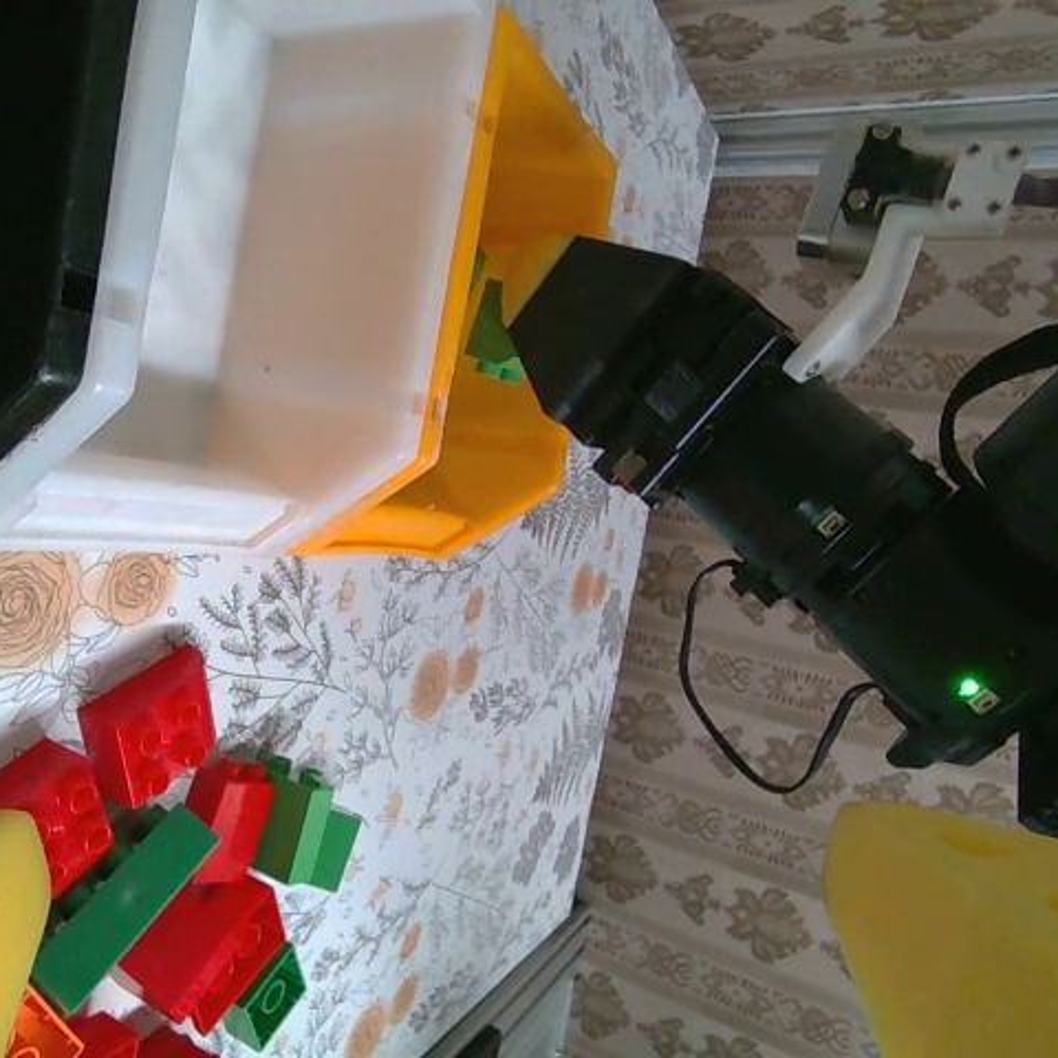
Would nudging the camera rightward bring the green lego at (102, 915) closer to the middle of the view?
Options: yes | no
no
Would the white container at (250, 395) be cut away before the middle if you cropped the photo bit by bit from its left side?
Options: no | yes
yes
